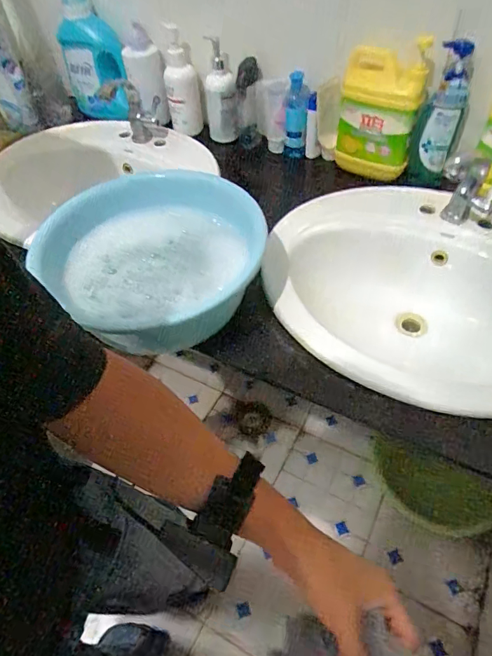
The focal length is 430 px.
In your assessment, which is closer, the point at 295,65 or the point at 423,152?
the point at 423,152

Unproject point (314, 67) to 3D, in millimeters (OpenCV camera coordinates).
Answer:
(141, -534, 883)

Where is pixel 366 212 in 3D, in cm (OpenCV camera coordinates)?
(21.9, -20.9, 78.3)

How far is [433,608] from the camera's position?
1.08 metres

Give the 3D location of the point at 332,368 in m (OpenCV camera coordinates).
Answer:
(0.123, 0.057, 0.613)

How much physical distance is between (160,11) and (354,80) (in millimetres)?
482

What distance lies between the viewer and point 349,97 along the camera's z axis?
77.6cm

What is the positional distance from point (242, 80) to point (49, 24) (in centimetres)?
52.0

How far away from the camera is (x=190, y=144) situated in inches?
38.79

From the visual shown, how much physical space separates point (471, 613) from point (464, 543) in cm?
14.9

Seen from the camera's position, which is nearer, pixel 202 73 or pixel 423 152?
pixel 423 152

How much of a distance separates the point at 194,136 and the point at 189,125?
0.135 feet

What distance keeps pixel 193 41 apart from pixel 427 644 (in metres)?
1.49

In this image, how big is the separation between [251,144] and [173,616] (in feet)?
3.82

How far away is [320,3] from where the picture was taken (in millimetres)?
709

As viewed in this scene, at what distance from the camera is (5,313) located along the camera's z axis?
14.16 inches

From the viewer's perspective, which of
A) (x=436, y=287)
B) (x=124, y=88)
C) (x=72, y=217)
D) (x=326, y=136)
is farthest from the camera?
(x=124, y=88)

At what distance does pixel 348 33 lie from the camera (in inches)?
29.00

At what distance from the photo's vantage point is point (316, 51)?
32.95 inches

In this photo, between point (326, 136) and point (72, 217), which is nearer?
point (72, 217)

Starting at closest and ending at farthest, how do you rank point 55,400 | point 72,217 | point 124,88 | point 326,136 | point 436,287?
point 55,400, point 72,217, point 436,287, point 326,136, point 124,88

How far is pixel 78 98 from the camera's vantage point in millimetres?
1100

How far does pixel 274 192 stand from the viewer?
3.394 feet
